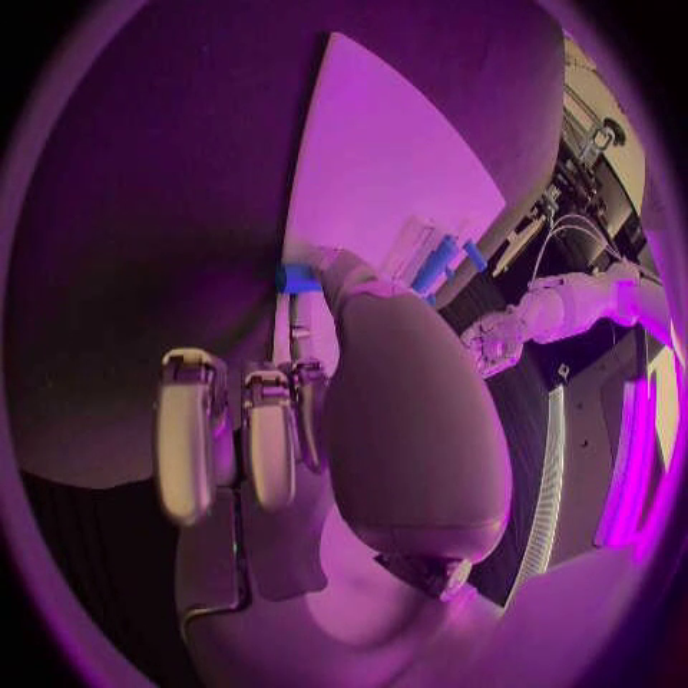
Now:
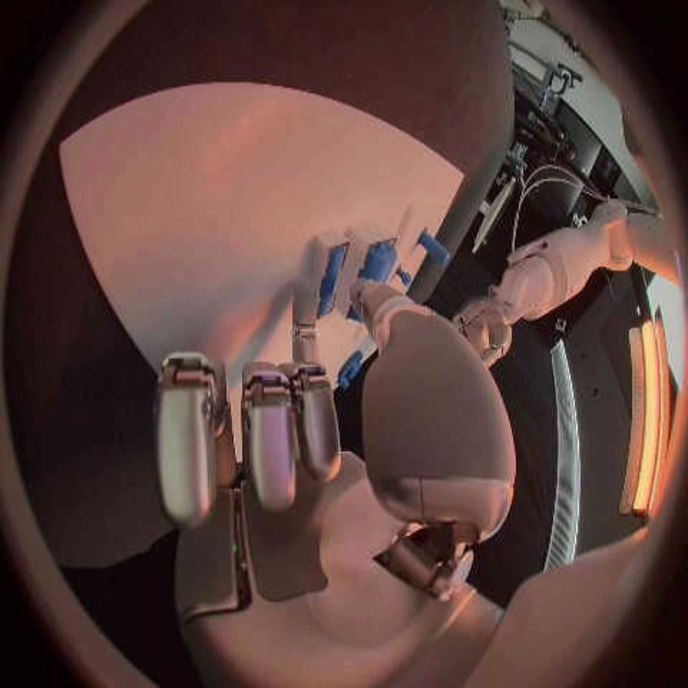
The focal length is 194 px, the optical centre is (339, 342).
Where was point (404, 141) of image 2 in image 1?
[477, 166]
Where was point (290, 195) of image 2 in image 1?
[412, 177]
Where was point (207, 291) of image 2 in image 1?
[343, 217]
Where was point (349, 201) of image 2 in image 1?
[436, 196]
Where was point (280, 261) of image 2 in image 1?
[388, 220]
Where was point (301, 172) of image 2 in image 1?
[423, 165]
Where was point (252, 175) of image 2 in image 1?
[402, 153]
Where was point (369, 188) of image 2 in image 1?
[449, 192]
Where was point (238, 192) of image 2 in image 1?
[391, 159]
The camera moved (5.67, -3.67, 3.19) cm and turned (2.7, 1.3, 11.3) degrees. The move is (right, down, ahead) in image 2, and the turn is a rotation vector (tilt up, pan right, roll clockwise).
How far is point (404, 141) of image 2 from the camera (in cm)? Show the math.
In image 1: (477, 166)
Lens distortion: too large to triangulate
Estimated depth ~ 11.4 cm
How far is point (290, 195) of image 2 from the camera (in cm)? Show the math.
In image 1: (412, 177)
Lens distortion: too large to triangulate
Estimated depth ~ 8.9 cm
